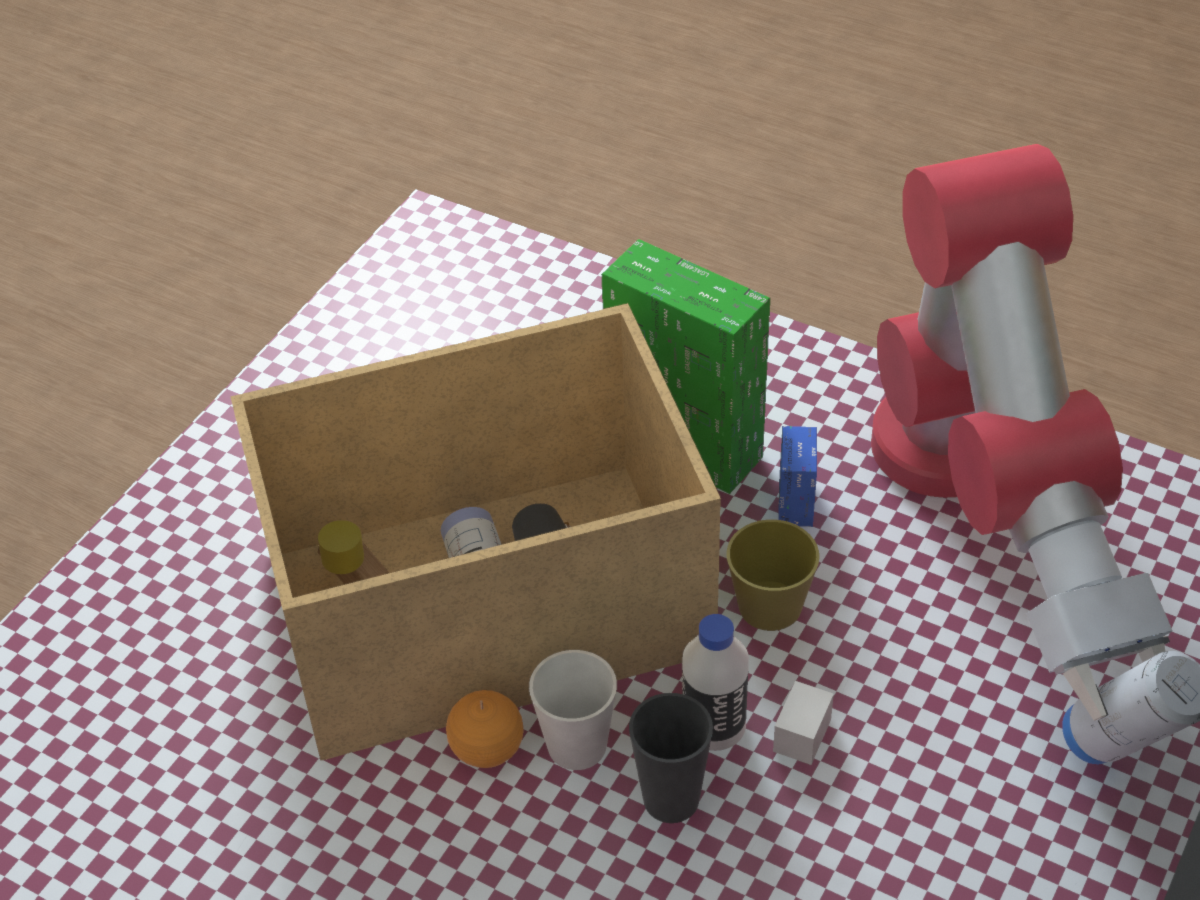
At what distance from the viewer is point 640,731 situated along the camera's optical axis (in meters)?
1.610

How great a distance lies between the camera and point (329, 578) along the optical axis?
1.842 metres

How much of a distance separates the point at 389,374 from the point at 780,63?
2443 millimetres

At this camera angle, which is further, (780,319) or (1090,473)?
(780,319)

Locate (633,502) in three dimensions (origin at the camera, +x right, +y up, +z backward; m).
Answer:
(0.034, -0.053, -1.897)

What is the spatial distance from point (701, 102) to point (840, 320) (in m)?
0.708

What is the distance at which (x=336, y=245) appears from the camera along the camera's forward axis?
11.914ft

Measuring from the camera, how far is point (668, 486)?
5.745ft

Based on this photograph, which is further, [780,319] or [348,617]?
[780,319]

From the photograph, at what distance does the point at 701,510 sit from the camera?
1.611 metres

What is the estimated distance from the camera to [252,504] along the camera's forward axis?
1.915 metres

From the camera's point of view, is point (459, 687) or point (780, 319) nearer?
point (459, 687)

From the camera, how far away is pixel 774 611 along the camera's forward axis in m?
1.752

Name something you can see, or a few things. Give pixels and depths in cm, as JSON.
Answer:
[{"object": "block", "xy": [803, 722], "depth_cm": 166.4}, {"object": "cup", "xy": [574, 697], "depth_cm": 169.6}]

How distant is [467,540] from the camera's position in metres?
1.802

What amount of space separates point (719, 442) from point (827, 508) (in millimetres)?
132

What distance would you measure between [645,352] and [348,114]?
7.663 ft

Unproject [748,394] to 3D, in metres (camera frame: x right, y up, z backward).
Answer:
(0.145, 0.054, -1.831)
